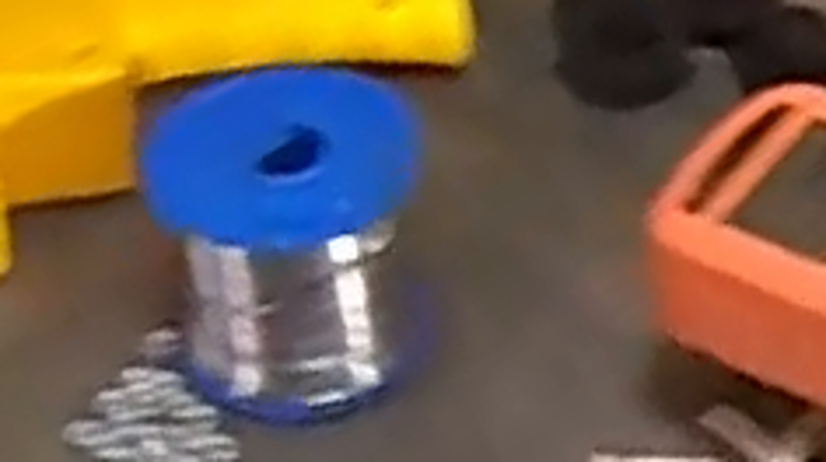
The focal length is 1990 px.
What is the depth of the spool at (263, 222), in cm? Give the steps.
Endpoints: (278, 67), (278, 422)
Physical size ~ 8.7 cm
Size in the image = 422 - 67 = 355 px
Distance from the camera = focal length * physical size / size in the image = 1990 * 8.7 / 355 = 48.8 cm
